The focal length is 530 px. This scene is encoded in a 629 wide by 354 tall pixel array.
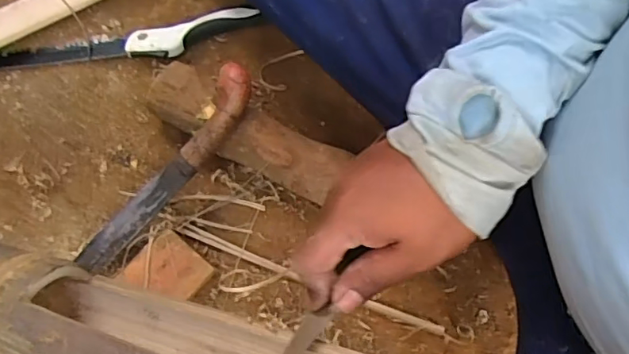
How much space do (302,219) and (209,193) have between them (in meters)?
0.131

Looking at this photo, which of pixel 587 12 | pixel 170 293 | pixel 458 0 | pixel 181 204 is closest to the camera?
pixel 587 12

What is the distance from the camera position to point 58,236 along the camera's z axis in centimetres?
68.8

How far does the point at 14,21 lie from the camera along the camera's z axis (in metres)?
0.742

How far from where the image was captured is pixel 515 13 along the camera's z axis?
284 mm

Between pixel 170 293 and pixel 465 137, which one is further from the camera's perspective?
pixel 170 293

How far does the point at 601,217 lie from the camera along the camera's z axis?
0.248 meters

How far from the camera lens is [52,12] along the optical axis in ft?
2.443

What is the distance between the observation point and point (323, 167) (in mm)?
658

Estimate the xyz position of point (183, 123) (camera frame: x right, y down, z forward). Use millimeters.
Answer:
(-171, -70, 692)

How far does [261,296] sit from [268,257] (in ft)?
0.169

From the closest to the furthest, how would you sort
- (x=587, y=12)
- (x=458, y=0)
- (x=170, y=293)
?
(x=587, y=12), (x=458, y=0), (x=170, y=293)

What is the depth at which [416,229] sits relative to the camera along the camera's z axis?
0.953ft

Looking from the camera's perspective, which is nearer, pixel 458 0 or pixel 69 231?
pixel 458 0

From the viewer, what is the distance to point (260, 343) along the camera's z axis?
0.345 m

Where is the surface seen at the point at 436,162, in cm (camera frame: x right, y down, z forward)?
(6.5, -0.8, 28.7)

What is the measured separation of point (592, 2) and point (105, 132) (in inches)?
24.89

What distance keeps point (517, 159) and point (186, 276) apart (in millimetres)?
465

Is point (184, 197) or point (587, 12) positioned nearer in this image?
point (587, 12)

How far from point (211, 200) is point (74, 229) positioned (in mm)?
183

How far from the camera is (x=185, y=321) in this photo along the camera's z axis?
1.215 ft

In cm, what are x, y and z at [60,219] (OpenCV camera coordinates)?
(-33.5, 5.6, 69.2)
